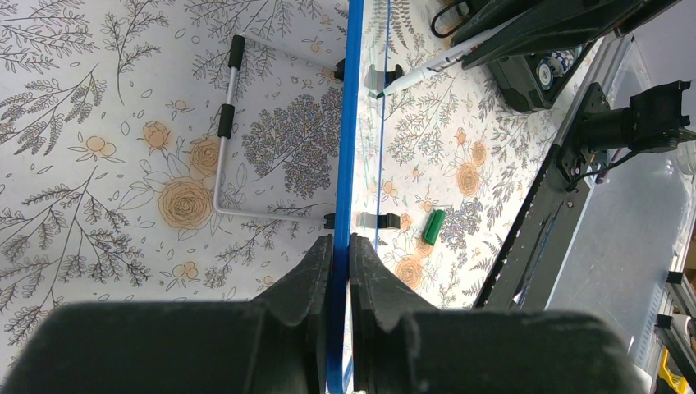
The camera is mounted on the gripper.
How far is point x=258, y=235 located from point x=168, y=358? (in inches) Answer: 10.9 in
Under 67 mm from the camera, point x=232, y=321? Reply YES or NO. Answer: YES
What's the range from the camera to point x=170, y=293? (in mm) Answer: 265 mm
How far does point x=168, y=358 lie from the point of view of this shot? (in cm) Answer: 3.2 cm
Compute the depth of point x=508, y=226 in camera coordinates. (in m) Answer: 0.487 m
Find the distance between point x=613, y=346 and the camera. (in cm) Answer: 3.3 cm
